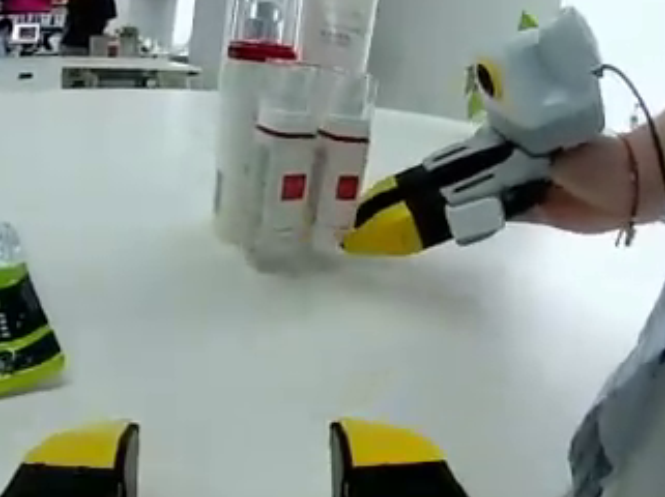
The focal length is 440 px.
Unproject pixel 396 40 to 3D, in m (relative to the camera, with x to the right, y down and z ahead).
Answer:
(0.548, -1.528, 3.015)

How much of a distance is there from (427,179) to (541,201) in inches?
3.11

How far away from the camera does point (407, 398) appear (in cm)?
18.2

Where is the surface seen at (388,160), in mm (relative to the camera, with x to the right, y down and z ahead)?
(82, -122, 610)

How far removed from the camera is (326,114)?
245mm

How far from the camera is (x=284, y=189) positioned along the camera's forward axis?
242mm

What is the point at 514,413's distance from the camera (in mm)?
184

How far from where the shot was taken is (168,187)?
351 mm

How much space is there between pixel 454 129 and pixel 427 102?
1.871 meters

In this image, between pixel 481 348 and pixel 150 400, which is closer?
pixel 150 400

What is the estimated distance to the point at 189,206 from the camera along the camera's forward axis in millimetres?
323

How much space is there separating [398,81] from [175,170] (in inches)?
117.73

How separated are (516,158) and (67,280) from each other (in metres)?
0.260

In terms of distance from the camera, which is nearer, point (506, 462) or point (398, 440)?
point (398, 440)

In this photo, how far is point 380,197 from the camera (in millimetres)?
285

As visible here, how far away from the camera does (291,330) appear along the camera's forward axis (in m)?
0.210

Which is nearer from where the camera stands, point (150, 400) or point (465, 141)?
point (150, 400)
